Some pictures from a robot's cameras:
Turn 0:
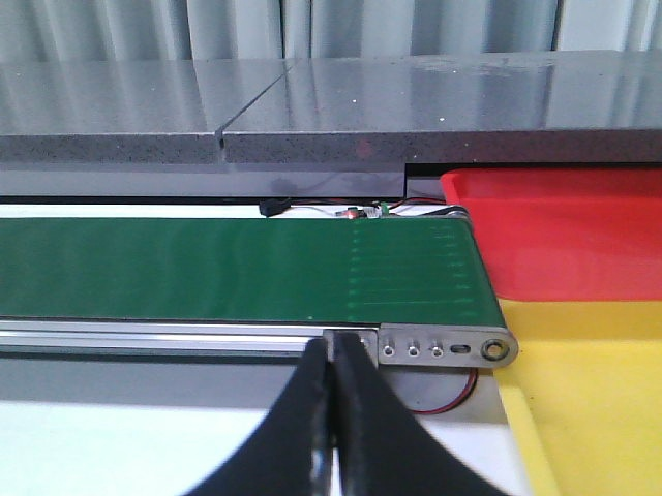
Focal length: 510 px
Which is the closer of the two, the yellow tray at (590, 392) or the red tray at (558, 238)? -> yellow tray
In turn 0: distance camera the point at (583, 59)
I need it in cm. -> 98.3
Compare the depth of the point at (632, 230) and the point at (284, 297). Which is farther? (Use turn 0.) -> point at (632, 230)
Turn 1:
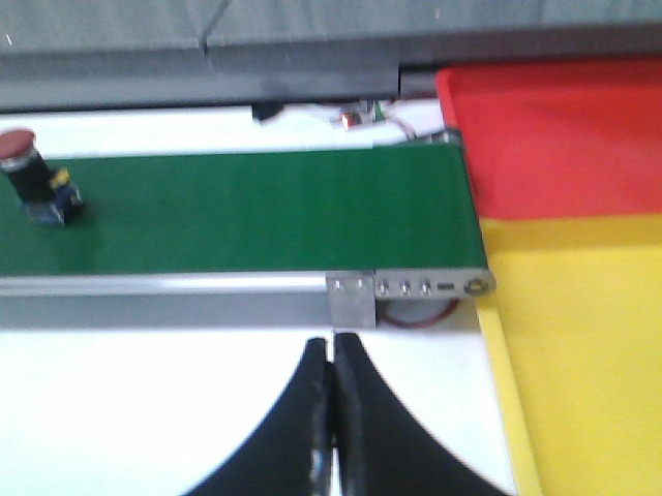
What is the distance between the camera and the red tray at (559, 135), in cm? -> 53.1
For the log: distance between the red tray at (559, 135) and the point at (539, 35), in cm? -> 11.1
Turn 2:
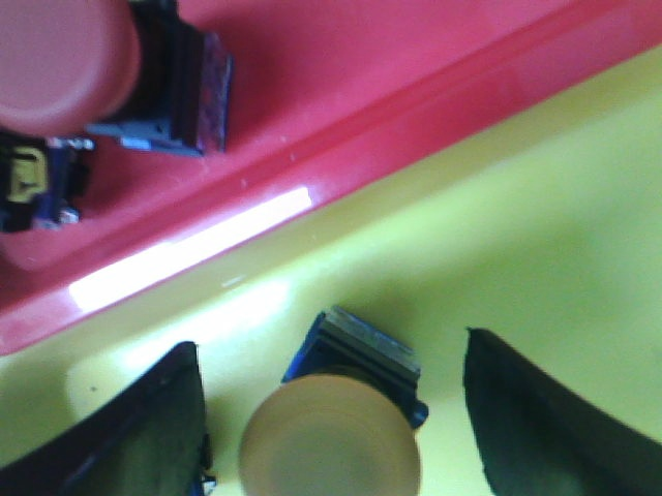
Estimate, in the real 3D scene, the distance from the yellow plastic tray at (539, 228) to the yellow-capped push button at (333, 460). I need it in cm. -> 10.8
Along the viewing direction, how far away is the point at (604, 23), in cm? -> 13.3
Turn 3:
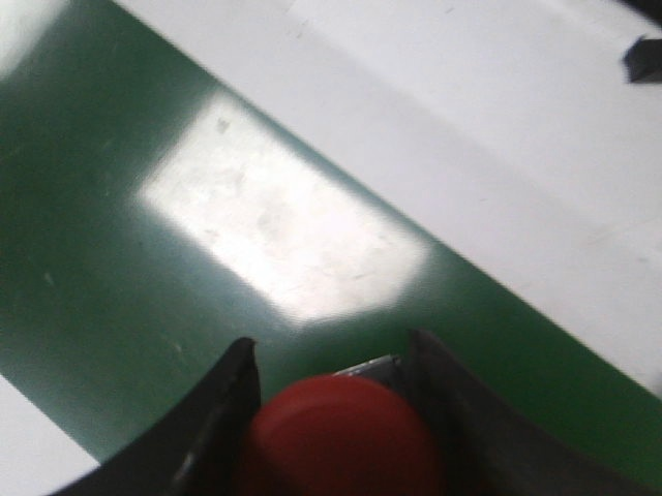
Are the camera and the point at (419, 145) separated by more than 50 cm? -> Nope
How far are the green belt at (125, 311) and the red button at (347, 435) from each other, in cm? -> 14.6
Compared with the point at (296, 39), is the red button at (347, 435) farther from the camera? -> Nope
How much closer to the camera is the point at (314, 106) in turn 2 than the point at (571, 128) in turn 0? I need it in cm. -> 39.7
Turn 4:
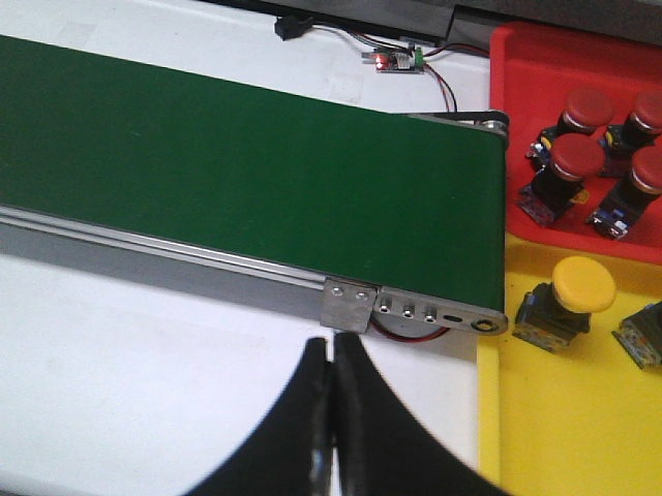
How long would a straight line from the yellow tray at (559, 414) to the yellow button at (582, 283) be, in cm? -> 9.6
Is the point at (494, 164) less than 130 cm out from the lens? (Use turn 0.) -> Yep
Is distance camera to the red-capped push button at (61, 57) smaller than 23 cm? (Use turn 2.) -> Yep
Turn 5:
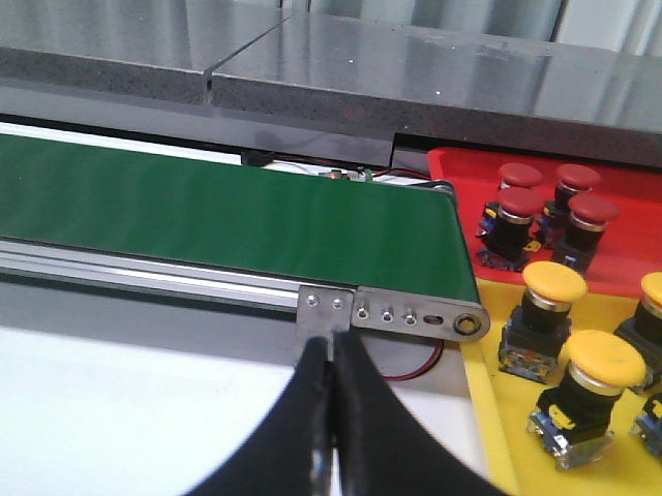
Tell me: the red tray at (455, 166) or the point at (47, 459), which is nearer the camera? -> point at (47, 459)
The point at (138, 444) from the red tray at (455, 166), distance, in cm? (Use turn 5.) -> 45.3
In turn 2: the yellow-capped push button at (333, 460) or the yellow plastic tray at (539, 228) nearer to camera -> yellow-capped push button
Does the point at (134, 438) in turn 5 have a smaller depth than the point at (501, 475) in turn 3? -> Nope
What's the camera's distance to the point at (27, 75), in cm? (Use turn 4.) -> 38.2
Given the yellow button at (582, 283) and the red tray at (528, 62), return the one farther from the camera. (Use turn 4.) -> red tray
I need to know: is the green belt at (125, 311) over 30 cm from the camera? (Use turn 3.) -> Nope
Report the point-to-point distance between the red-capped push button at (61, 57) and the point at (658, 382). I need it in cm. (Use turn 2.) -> 19.2
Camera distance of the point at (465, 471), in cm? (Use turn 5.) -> 6.4
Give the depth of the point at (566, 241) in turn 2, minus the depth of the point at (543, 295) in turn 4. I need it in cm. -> -17.8
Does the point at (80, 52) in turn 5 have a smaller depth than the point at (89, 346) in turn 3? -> Nope
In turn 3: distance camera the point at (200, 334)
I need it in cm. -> 20.3
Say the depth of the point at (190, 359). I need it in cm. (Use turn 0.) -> 38.7
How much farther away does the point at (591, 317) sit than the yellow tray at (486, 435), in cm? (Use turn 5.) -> 11.2
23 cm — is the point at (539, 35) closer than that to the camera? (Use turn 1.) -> Nope
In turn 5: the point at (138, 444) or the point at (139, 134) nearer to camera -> point at (138, 444)
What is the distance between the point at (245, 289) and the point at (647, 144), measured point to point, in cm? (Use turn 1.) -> 42.1
